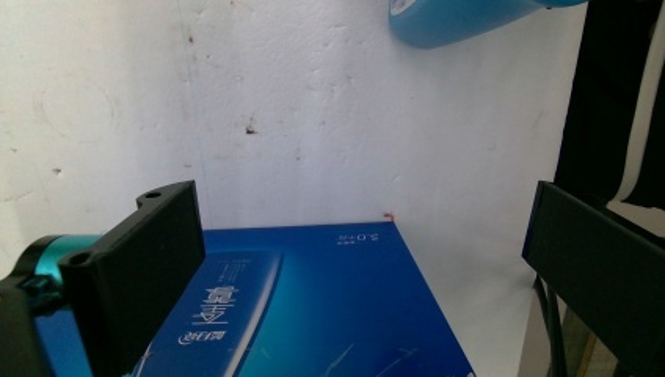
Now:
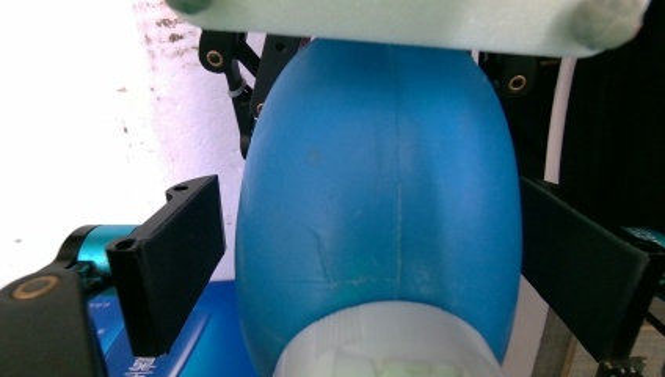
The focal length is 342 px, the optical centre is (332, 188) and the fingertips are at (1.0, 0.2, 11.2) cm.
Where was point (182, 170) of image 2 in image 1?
[250, 93]
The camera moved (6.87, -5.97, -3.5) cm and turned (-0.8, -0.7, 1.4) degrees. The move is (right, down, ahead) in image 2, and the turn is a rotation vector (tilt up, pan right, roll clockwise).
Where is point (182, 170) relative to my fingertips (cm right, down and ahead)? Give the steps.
In image 1: (250, 93)
Lens distortion: small
Corrected for the turn = (250, 93) rotated by (0.8, 0.7, -1.4) degrees = (252, 90)
Disparity in y = 90 - 170 = -80 px
Pixels from centre = 90 - 188 = -98 px
Depth = (focal length * move down - pixels from centre * move ahead) / disparity = (342 * (-5.97) - (-98) * (-3.5)) / (-80) = (-2041.74 - 343) / (-80) = -2384.74 / (-80) = 29.8 cm
Right of the camera = (x - centre x) * depth / focal length = (182 - 332) * 29.8 / 342 = -13.1 cm
Down from the camera = (y - centre y) * depth / focal length = (170 - 188) * 29.8 / 342 = -1.6 cm
From the fingertips = (right, down, depth) - fingertips = (-13.1, -1.6, 29.8) - (1.0, 0.2, 11.2) = (-14.1, -1.8, 18.6) cm
Is that point where the fingertips would close? no
